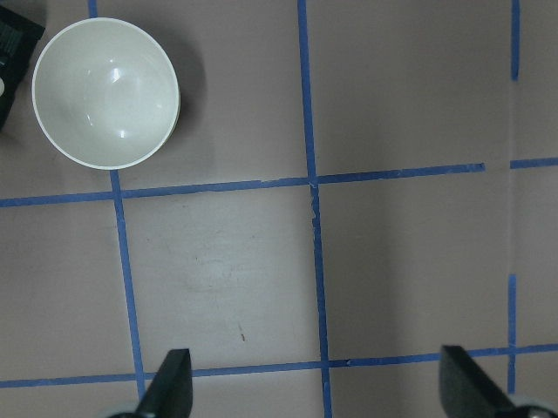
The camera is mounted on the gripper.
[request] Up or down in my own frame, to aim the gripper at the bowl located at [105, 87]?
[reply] It's up in the gripper's frame.
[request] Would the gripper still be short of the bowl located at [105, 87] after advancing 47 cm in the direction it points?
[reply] nope
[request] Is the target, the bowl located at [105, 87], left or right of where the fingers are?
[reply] Looks like left.
